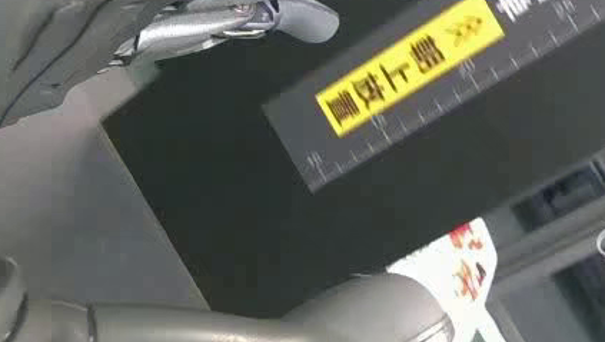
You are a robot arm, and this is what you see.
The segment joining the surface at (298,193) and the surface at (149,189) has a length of 0.096 m.
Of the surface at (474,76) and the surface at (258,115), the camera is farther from the surface at (258,115).
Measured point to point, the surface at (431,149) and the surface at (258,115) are 0.096 m apart.
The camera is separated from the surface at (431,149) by 0.296 m.
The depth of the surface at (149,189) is 0.375 m.
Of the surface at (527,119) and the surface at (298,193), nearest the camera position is the surface at (527,119).
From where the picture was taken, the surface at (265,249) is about 0.349 m away.
